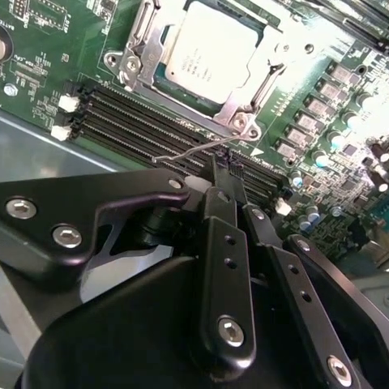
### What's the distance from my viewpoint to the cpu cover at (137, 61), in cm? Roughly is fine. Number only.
18

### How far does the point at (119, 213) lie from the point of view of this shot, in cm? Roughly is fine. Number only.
9

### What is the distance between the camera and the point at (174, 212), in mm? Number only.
108

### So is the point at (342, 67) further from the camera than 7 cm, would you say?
yes

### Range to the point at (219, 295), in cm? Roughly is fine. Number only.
7

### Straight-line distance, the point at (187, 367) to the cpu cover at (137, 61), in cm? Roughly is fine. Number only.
16

